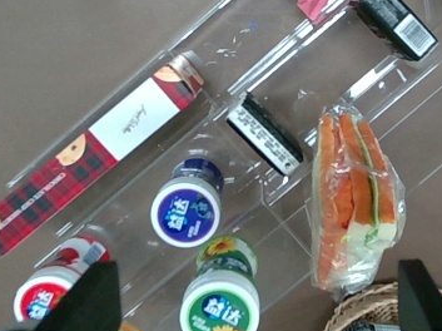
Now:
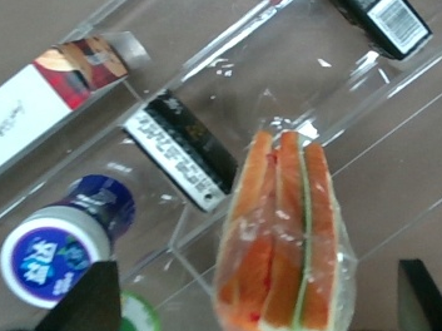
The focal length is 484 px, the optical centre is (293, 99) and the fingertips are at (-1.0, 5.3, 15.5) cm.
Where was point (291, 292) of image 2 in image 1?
[368, 205]
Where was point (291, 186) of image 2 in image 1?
[354, 147]
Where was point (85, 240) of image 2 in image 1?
[209, 197]
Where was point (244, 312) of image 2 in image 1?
[340, 220]
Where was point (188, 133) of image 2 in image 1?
[270, 121]
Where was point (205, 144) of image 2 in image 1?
[282, 128]
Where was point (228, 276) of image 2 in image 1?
[326, 202]
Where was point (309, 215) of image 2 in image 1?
[371, 163]
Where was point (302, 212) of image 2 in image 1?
[366, 161]
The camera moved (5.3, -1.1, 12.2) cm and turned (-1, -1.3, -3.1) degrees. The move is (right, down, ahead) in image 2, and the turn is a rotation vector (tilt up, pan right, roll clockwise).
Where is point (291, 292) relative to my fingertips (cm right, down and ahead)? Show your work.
Same point in image 1: (368, 205)
Lens distortion: small
Corrected for the turn = (368, 205) rotated by (1, 1.3, 3.1) degrees = (373, 201)
Disparity in y = 201 - 292 = -91 px
Pixels from centre = 201 - 99 = 102 px
Depth = (focal length * move down - pixels from centre * move ahead) / disparity = (484 * (-1.1) - 102 * 12.2) / (-91) = (-532.4 - 1244.4) / (-91) = -1776.8 / (-91) = 19.5 cm
Right of the camera = (x - centre x) * depth / focal length = (291 - 293) * 19.5 / 484 = -0.1 cm
Down from the camera = (y - centre y) * depth / focal length = (292 - 99) * 19.5 / 484 = 7.8 cm
From the fingertips = (right, down, depth) - fingertips = (-0.1, 7.8, 19.5) - (-1.0, 5.3, 15.5) = (0.9, 2.5, 4.0) cm
Would the fingertips close on that exact spot? no
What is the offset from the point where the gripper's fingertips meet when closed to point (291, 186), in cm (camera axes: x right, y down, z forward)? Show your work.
Same point in image 1: (354, 147)
Lens distortion: small
Corrected for the turn = (354, 147) rotated by (1, 1.3, 3.1) degrees = (363, 142)
Disparity in x = 363 - 291 = 72 px
Pixels from centre = 363 - 293 = 70 px
Depth = (focal length * move right - pixels from centre * move ahead) / disparity = (484 * 5.3 - 70 * 12.2) / 72 = (2565.2 - 854) / 72 = 1711.2 / 72 = 23.8 cm
Right of the camera = (x - centre x) * depth / focal length = (291 - 293) * 23.8 / 484 = -0.1 cm
Down from the camera = (y - centre y) * depth / focal length = (186 - 99) * 23.8 / 484 = 4.3 cm
From the fingertips = (right, down, depth) - fingertips = (-0.1, 4.3, 23.8) - (-1.0, 5.3, 15.5) = (0.9, -1.0, 8.3) cm
Would the fingertips close on that exact spot? no
